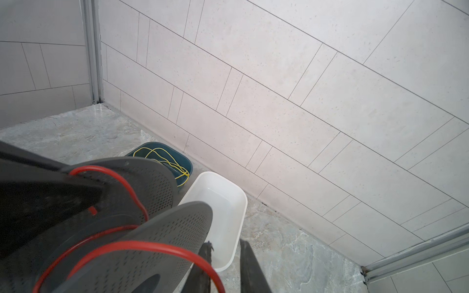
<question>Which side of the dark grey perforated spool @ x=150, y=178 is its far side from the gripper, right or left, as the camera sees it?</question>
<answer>left</answer>
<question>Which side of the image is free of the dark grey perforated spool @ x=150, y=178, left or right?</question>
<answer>right</answer>
